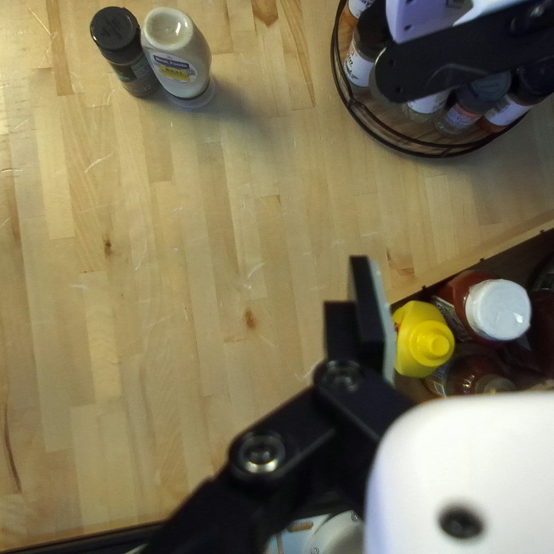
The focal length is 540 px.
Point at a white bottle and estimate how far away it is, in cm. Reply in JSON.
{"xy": [174, 43], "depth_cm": 47.3}
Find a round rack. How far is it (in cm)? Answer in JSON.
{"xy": [414, 137], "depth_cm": 60.1}
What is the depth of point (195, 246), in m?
0.595
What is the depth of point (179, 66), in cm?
50.1
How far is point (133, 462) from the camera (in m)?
0.576
